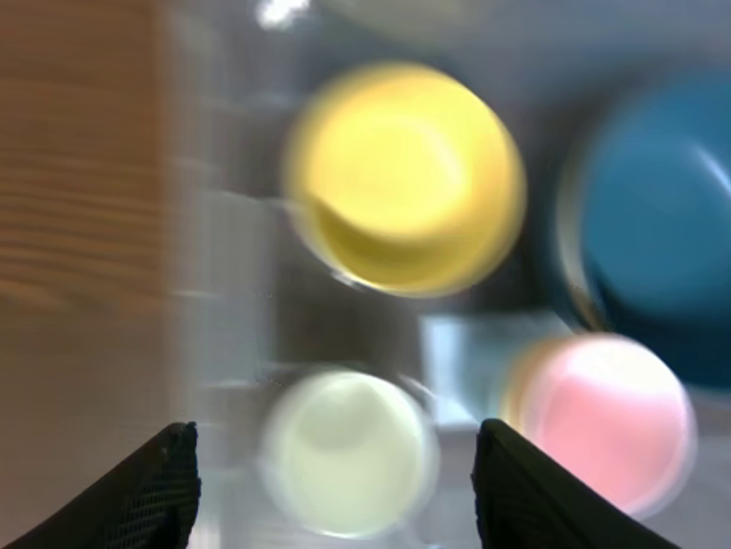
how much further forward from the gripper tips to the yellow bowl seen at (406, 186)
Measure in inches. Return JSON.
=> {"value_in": 9.2}
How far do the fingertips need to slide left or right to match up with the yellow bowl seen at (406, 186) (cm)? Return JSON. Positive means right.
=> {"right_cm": 5.0}
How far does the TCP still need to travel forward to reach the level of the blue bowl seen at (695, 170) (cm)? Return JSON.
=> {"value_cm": 24.1}
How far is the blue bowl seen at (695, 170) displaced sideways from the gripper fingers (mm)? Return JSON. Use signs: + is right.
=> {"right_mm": 233}
